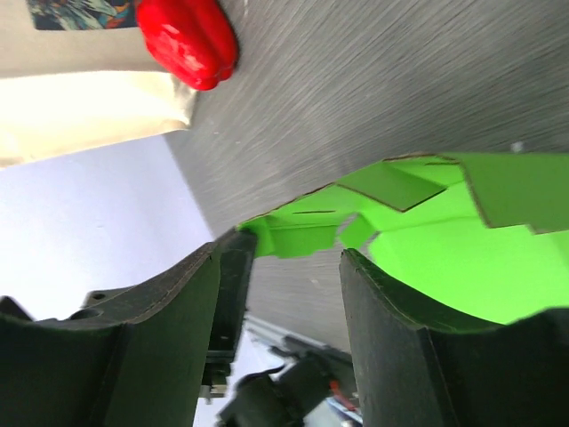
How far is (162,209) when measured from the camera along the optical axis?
70.1cm

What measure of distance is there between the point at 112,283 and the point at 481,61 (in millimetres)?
672

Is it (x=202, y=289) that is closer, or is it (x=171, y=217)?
(x=202, y=289)

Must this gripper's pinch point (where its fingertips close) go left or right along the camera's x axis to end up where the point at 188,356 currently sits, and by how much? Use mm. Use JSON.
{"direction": "left", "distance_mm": 26}

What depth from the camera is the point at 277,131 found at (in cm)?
33.4

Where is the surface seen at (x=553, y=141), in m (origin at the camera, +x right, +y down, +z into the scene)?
(0.121, -0.032, 0.156)

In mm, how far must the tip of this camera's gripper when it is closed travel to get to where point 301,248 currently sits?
110

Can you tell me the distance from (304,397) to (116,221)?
1.525 feet

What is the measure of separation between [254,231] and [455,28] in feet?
0.517

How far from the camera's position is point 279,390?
44.7cm

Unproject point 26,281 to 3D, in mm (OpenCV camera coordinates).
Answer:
(-444, 117, 589)

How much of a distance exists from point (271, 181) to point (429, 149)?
0.674ft

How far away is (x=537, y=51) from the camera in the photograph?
0.147 meters

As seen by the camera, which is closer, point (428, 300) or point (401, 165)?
point (428, 300)

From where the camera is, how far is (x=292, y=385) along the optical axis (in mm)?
450

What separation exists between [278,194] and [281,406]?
260 mm

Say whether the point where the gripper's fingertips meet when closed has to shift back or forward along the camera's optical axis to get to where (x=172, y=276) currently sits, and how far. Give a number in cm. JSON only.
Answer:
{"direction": "back", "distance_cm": 4.4}

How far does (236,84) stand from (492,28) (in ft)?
0.835

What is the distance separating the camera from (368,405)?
0.101m

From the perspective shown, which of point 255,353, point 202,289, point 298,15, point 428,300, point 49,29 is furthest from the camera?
point 255,353

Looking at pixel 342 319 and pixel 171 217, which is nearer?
pixel 342 319

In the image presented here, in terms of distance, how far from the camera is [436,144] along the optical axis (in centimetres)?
20.4

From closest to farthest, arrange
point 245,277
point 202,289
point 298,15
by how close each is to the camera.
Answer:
point 202,289 < point 245,277 < point 298,15

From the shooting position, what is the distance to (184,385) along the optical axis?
0.099 metres

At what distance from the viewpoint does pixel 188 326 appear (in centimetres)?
10.1

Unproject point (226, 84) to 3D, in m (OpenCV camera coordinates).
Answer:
(-0.065, -0.139, 0.377)

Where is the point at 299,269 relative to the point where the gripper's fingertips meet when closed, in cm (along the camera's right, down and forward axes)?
(1.9, 5.2, 28.2)
